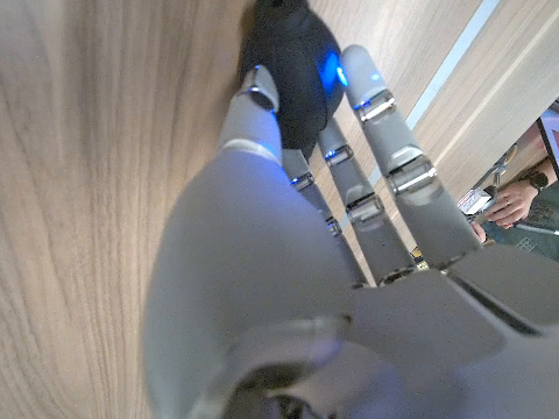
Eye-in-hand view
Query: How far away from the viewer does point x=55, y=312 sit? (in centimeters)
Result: 19.5
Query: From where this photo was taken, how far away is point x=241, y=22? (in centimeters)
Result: 13.0
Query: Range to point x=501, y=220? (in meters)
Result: 0.808
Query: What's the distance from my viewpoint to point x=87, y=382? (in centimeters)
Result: 27.7
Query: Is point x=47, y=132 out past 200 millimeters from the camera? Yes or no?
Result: no
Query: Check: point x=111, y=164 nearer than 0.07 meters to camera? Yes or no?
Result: no
